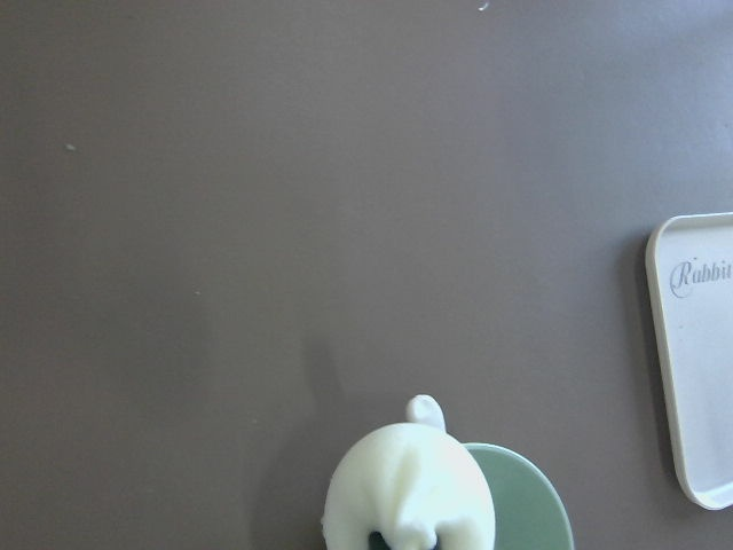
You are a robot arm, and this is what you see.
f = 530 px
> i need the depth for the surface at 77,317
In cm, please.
That's 24.1 centimeters.
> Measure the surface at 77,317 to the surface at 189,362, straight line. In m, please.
roughly 0.054 meters
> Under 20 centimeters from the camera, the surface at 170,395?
no
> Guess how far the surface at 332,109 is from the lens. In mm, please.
Close to 306 millimeters.
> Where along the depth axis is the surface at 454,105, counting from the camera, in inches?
Maybe 13.5 inches.
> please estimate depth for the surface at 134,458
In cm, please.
Close to 24.5 centimeters.
